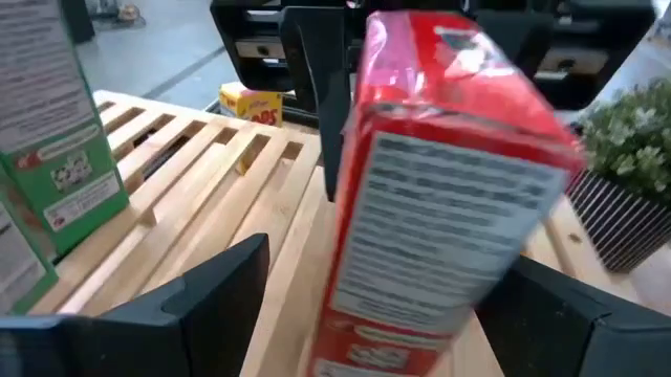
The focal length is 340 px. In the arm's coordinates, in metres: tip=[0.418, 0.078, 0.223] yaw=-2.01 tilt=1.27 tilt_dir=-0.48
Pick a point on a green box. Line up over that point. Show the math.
Green box: pixel (57, 160)
Going straight down, the gripper lands at: (345, 351)
Offset right in the picture: about -0.128 m
Offset up in the picture: about 0.045 m
Picture right, in the arm's axes = (cos(yaw), sin(yaw)) = (cos(-2.01), sin(-2.01)) = (-0.425, -0.905)
Picture up, in the arm's axes = (-sin(yaw), cos(yaw)) = (0.905, -0.425)
Move = offset right * picture right + offset up * picture up = -0.128 * (-0.425, -0.905) + 0.045 * (0.905, -0.425) = (0.095, 0.097) m
New position = tip + move = (0.418, 0.078) + (0.095, 0.097) = (0.513, 0.175) m
Distance to move = sqrt(0.095^2 + 0.097^2) = 0.136 m
Lined up already (within 0.02 m)? 0.136 >= 0.02, so no
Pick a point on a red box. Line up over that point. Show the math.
Red box: pixel (462, 157)
Going straight down, the gripper lands at: (345, 351)
Offset right in the picture: about 0.007 m
Offset up in the picture: about -0.024 m (measured in the arm's xy plane; from this camera angle, the point appears above the landing spot)
Picture right, in the arm's axes = (cos(yaw), sin(yaw)) = (cos(-2.01), sin(-2.01)) = (-0.425, -0.905)
Picture up, in the arm's axes = (-sin(yaw), cos(yaw)) = (0.905, -0.425)
Move = offset right * picture right + offset up * picture up = 0.007 * (-0.425, -0.905) + (-0.024) * (0.905, -0.425) = (-0.025, 0.004) m
New position = tip + move = (0.418, 0.078) + (-0.025, 0.004) = (0.393, 0.082) m
Distance to move = sqrt((-0.025)^2 + 0.004^2) = 0.025 m
Lined up already (within 0.02 m)? 0.025 >= 0.02, so no
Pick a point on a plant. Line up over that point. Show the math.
Plant: pixel (627, 124)
Going straight down, the gripper lands at: (345, 351)
Offset right in the picture: about 0.312 m
Offset up in the picture: about 0.259 m
Picture right, in the arm's axes = (cos(yaw), sin(yaw)) = (cos(-2.01), sin(-2.01)) = (-0.425, -0.905)
Picture up, in the arm's axes = (-sin(yaw), cos(yaw)) = (0.905, -0.425)
Move = offset right * picture right + offset up * picture up = 0.312 * (-0.425, -0.905) + 0.259 * (0.905, -0.425) = (0.102, -0.392) m
New position = tip + move = (0.418, 0.078) + (0.102, -0.392) = (0.520, -0.314) m
Distance to move = sqrt(0.102^2 + (-0.392)^2) = 0.405 m
Lined up already (within 0.02 m)? 0.405 >= 0.02, so no
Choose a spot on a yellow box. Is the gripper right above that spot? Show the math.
Yellow box: pixel (250, 105)
Going straight down, the gripper lands at: (345, 351)
Offset right in the picture: about -0.114 m
Offset up in the picture: about 0.346 m
Picture right, in the arm's axes = (cos(yaw), sin(yaw)) = (cos(-2.01), sin(-2.01)) = (-0.425, -0.905)
Picture up, in the arm's axes = (-sin(yaw), cos(yaw)) = (0.905, -0.425)
Move = offset right * picture right + offset up * picture up = -0.114 * (-0.425, -0.905) + 0.346 * (0.905, -0.425) = (0.362, -0.044) m
New position = tip + move = (0.418, 0.078) + (0.362, -0.044) = (0.780, 0.034) m
Distance to move = sqrt(0.362^2 + (-0.044)^2) = 0.365 m
Lined up (within 0.02 m)? 0.365 >= 0.02, so no
